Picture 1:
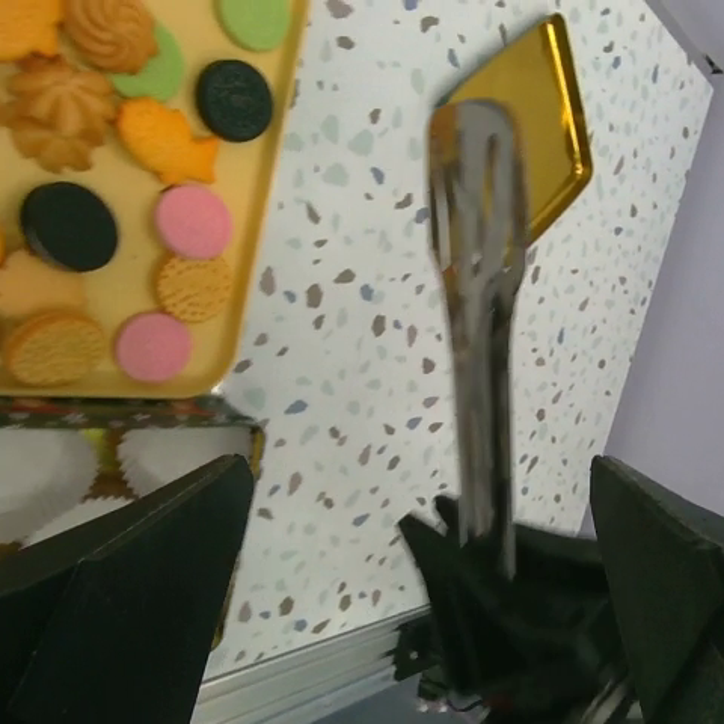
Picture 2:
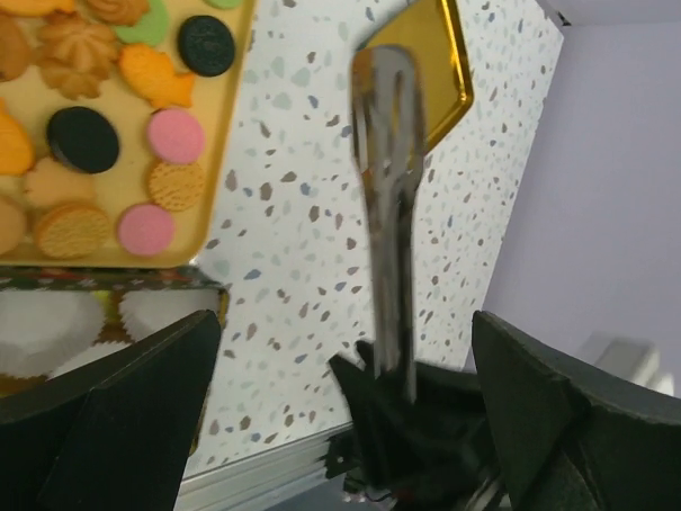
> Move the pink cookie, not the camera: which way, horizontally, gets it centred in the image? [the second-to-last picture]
Right
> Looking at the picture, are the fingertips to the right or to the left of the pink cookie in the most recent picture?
Right
